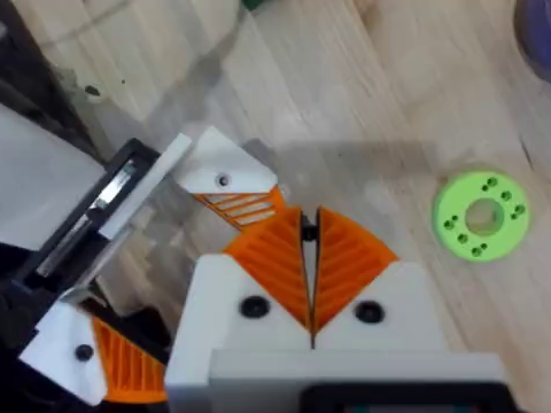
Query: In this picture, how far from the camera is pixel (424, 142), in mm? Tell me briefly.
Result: The photo places pixel (424, 142) at a depth of 405 mm.
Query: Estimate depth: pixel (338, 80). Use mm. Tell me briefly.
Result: The distance between the lens and pixel (338, 80) is 402 mm.
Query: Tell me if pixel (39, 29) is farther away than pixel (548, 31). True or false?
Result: true
